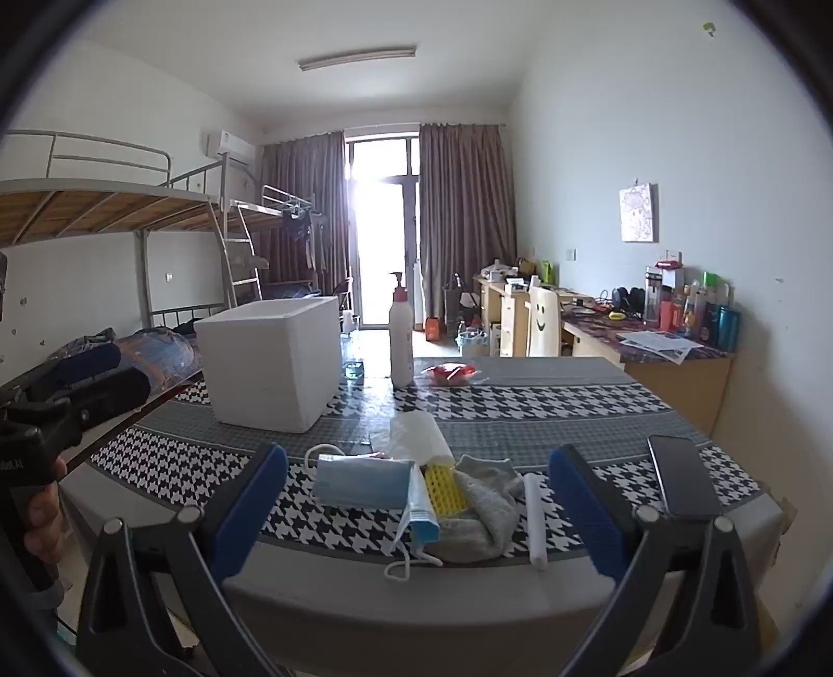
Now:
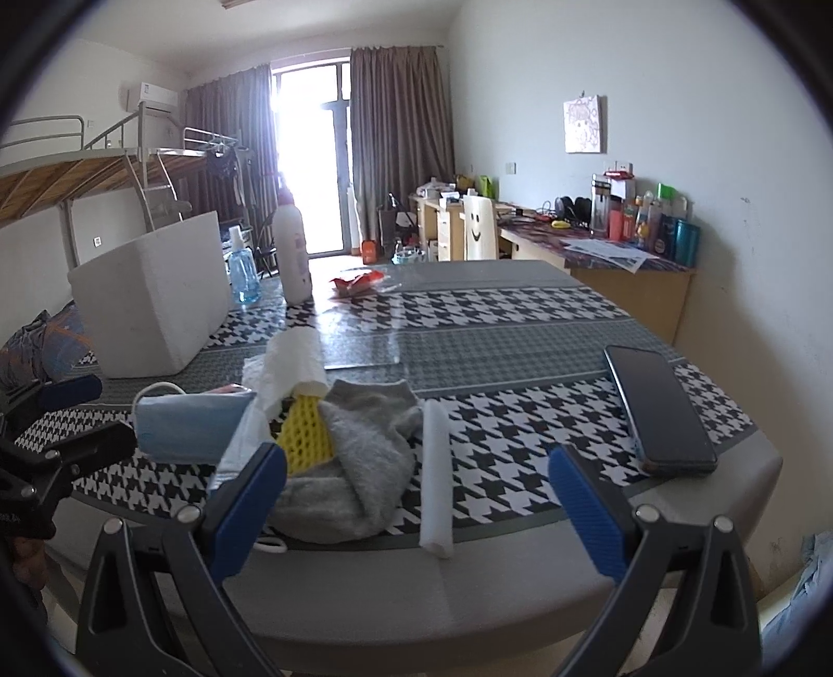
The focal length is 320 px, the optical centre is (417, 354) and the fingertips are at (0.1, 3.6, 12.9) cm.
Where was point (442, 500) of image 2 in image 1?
[541, 535]
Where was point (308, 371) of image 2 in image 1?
[440, 448]
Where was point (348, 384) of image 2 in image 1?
[472, 459]
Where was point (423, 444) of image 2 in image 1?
[525, 502]
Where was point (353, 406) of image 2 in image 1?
[476, 476]
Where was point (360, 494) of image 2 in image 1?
[491, 530]
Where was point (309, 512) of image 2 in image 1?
[461, 540]
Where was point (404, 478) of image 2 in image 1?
[514, 523]
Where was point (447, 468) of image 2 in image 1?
[542, 517]
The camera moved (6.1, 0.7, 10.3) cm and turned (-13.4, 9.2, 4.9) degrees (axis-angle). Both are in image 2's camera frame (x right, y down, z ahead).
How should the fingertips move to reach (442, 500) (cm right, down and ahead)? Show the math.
Same point in image 1: (541, 535)
Lens distortion: too large to triangulate
Depth ≈ 15.8 cm
Right of the camera ≈ 1.3 cm
Down from the camera ≈ 7.8 cm
Offset = (right, down, depth) - fingertips = (1.3, 7.8, 15.8) - (0.1, 3.6, 12.9) = (1.2, 4.2, 2.9) cm
Would closing now pinch that exact spot? no
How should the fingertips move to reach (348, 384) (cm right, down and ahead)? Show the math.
Same point in image 1: (472, 459)
Lens distortion: too large to triangulate
Depth ≈ 22.8 cm
Right of the camera = (x - centre x) · depth / focal length = (348 - 417) · 22.8 / 320 = -4.9 cm
Down from the camera = (y - centre y) · depth / focal length = (384 - 354) · 22.8 / 320 = 2.1 cm
Offset = (right, down, depth) - fingertips = (-4.9, 2.1, 22.8) - (0.1, 3.6, 12.9) = (-5.0, -1.5, 9.9) cm
Would closing now pinch that exact spot? no
